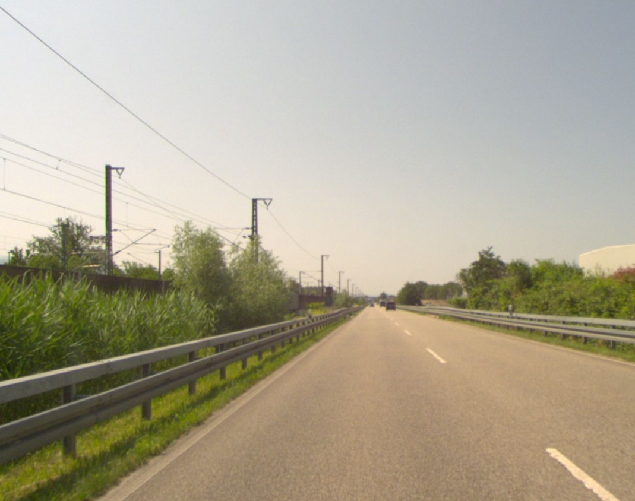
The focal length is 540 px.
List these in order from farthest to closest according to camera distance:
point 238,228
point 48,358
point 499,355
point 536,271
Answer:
point 238,228, point 536,271, point 499,355, point 48,358

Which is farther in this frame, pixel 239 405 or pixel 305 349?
pixel 305 349

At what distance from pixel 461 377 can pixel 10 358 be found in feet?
26.2

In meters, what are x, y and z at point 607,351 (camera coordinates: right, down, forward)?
(8.33, 2.84, 14.43)

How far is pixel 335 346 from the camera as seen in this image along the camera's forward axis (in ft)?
65.8

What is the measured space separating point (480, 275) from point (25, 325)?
34.7m

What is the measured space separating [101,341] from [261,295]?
12.9m

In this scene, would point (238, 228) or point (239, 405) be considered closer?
point (239, 405)

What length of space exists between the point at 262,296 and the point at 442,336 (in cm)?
799

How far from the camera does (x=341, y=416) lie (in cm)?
777

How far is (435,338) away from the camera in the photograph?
21958 millimetres

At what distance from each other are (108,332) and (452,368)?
747cm

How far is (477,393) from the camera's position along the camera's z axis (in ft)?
29.7

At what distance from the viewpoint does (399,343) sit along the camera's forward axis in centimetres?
2035

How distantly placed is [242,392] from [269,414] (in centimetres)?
183

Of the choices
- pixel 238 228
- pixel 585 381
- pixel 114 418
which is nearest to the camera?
pixel 114 418

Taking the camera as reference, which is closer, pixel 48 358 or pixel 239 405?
pixel 48 358

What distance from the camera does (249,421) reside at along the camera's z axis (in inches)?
305

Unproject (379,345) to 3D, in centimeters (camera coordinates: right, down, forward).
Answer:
(248, 360, 2006)

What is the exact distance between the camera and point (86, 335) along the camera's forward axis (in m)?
9.02

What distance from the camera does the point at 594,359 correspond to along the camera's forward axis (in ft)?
42.5

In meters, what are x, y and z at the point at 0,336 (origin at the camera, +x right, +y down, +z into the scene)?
(-4.13, 1.17, 7.55)

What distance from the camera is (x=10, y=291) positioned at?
8.55 metres
